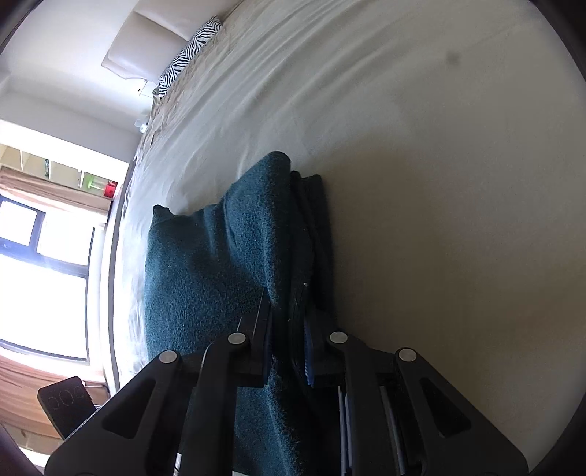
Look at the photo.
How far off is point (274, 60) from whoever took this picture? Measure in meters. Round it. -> 0.26 meters.
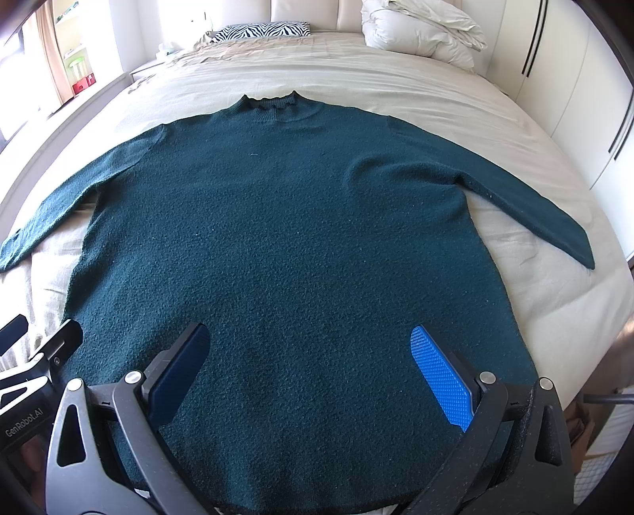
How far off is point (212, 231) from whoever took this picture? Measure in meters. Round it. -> 0.22 meters.
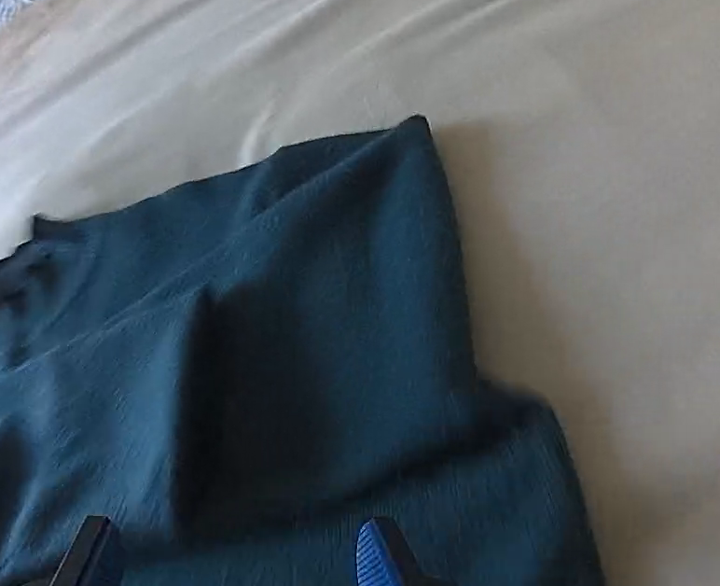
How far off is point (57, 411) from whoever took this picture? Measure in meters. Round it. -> 0.25 meters.
